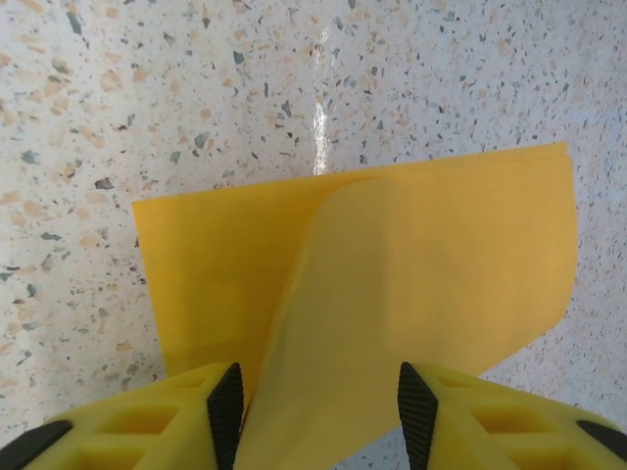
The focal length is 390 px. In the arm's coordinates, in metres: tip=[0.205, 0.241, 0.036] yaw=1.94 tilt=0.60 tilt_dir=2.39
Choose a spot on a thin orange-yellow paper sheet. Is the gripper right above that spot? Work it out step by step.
Thin orange-yellow paper sheet: pixel (441, 261)
Going straight down, the gripper lands at: (272, 337)
Error right in the image ~ 0.072 m
Error up in the image ~ 0.013 m
Image right, in the arm's axes = (cos(yaw), sin(yaw)) = (cos(1.94), sin(1.94)) = (-0.361, 0.933)
Image up, in the arm's axes = (-sin(yaw), cos(yaw)) = (-0.933, -0.361)
Move = error right * image right + error up * image up = 0.072 * (-0.361, 0.933) + 0.013 * (-0.933, -0.361) = (-0.038, 0.062) m
Target = tip + move = (0.205, 0.241) + (-0.038, 0.062) = (0.167, 0.303) m
Length of the move = sqrt((-0.038)**2 + 0.062**2) = 0.073 m
Lined up (within 0.02 m)? 0.073 >= 0.02, so no
